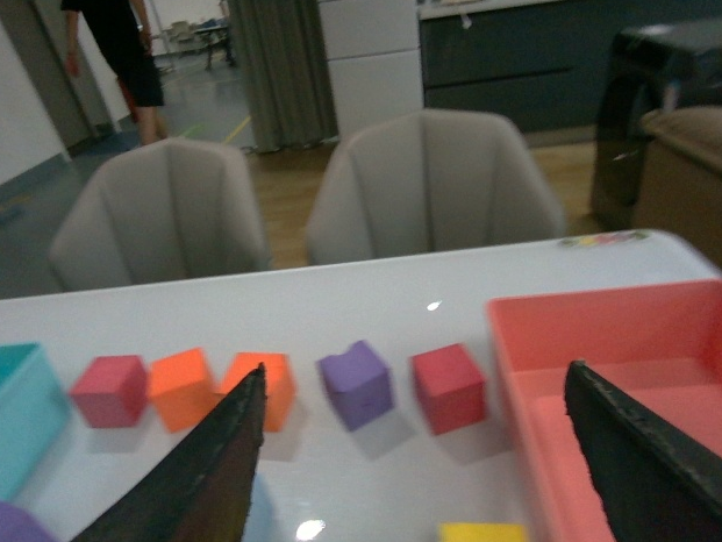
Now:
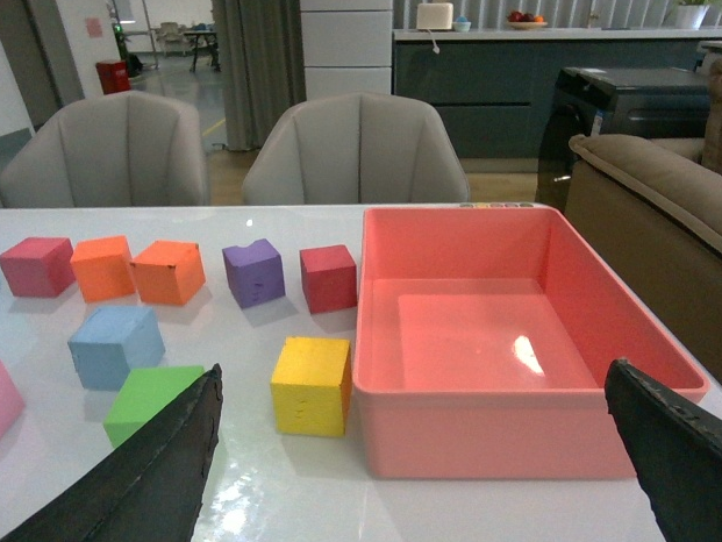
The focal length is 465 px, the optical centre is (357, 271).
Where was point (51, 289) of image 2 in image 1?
[129, 418]
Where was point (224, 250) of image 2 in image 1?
[321, 362]
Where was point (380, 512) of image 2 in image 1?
out of view
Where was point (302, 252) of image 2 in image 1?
[414, 359]
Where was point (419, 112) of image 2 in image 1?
[491, 129]
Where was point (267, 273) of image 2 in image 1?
[376, 391]
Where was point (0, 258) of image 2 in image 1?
[73, 394]
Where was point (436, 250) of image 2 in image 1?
[570, 338]
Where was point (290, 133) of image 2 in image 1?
[348, 169]
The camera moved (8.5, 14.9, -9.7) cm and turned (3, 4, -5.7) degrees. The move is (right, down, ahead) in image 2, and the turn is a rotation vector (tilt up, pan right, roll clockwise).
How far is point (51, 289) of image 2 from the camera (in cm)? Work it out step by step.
Match in image 1: (129, 418)
Lens distortion: small
With the camera's turn undone = (129, 418) rotated by (-3, -4, 5.7) degrees = (67, 425)
Parallax in y = 425 − 289 = 136 px
Pixels from centre = 425 − 271 = 154 px
Depth = (focal length × move down − pixels from centre × move ahead) / parallax = (465 × 14.9 − 154 × (-9.7)) / 136 = (6928.5 − (-1493.8)) / 136 = 8422.3 / 136 = 61.9 cm
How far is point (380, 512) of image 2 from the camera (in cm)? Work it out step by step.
Match in image 1: out of view, so can't triangulate
Depth by eye ≈ 35.2 cm
